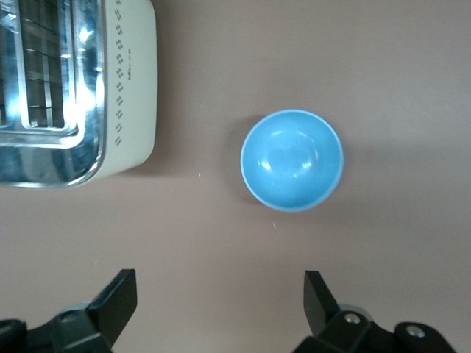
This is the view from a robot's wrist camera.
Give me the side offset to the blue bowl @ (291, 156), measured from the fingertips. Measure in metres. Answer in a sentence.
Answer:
Relative to the jaws, the side-to-side position of the blue bowl @ (291, 156) is 0.087 meters right.
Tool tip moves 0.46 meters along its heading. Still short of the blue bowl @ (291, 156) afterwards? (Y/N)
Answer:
N
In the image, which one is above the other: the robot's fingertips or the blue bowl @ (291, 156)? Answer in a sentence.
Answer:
In the image, the blue bowl @ (291, 156) is above the robot's fingertips.
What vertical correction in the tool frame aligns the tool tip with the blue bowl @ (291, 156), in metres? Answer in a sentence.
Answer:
In the end effector frame, the vertical misalignment between the approach axis and the blue bowl @ (291, 156) is 0.074 meters up.
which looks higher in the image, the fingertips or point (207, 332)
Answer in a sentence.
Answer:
In the image, the fingertips appear higher than point (207, 332).
